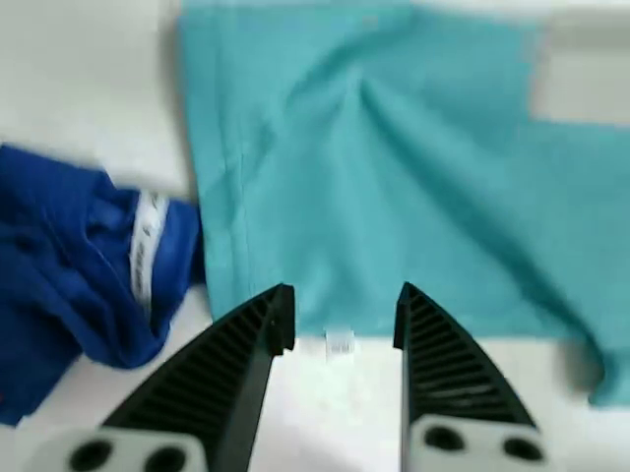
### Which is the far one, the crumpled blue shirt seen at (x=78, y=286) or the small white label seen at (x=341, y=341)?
small white label

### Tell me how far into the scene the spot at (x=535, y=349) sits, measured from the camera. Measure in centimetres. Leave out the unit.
23.1

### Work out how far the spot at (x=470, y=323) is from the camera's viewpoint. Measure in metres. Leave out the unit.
0.225

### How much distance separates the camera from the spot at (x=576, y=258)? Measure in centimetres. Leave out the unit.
20.8

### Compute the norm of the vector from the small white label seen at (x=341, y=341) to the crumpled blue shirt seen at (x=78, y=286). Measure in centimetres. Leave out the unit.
12.0

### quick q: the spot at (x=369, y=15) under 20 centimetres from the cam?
yes

